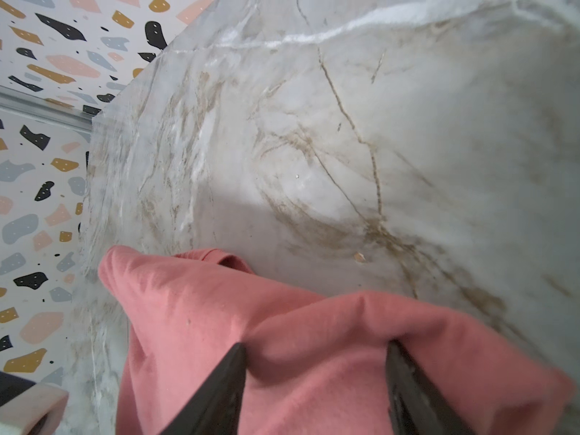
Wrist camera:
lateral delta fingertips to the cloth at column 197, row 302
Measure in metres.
The sideways correction needed to align the end effector with the cloth at column 197, row 302 is 0.058 metres left.
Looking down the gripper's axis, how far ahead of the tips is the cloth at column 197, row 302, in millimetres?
In the gripper's forward direction, the gap from the tips to the cloth at column 197, row 302 measures 29 millimetres.
